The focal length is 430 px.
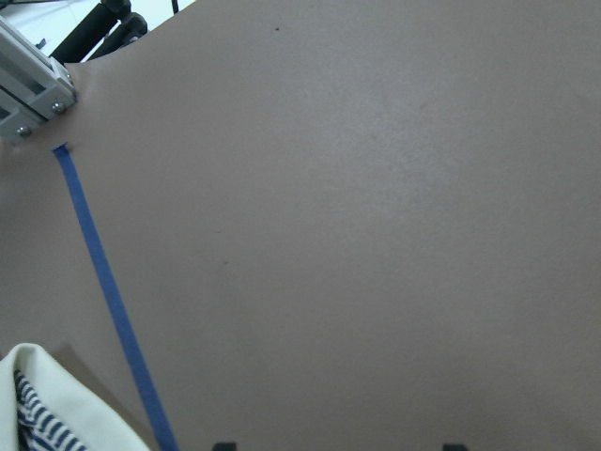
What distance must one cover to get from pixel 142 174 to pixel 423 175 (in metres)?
0.190

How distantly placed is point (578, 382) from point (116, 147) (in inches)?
12.45

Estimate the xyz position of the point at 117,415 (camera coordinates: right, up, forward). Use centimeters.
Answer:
(-10.3, -10.8, 24.3)

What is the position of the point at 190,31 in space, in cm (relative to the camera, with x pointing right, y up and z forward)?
(-8.8, 15.2, 34.4)

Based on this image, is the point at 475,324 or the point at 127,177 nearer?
the point at 475,324

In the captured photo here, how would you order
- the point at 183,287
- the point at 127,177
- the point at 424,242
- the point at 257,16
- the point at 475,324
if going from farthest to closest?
the point at 257,16 > the point at 127,177 > the point at 183,287 > the point at 424,242 > the point at 475,324

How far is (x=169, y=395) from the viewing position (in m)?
0.243

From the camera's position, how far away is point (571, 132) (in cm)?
23.5

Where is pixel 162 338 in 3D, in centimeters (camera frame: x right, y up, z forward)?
(-8.2, -6.8, 25.6)

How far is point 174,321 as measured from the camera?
0.258m

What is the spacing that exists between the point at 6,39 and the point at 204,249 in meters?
0.191

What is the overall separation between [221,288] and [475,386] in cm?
14.5

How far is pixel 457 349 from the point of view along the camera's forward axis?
21.2cm

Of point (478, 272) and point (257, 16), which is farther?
point (257, 16)

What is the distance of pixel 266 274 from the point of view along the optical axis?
25.3 cm

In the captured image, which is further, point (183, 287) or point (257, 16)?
point (257, 16)

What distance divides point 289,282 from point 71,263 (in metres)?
0.155

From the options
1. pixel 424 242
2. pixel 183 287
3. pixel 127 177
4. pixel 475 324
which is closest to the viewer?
pixel 475 324

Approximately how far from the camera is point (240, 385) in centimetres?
23.4

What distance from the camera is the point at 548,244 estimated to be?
0.218 meters

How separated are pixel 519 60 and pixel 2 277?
37.0 centimetres

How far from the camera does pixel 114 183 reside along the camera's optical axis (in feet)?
1.011

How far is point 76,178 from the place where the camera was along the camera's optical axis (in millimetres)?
319
